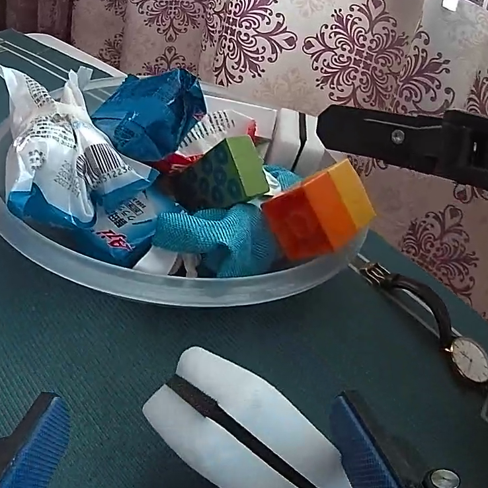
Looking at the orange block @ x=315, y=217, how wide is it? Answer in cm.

3.2

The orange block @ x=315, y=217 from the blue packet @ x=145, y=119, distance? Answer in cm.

8.3

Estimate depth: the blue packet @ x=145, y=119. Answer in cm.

16.3

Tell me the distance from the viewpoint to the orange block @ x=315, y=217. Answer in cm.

16.4

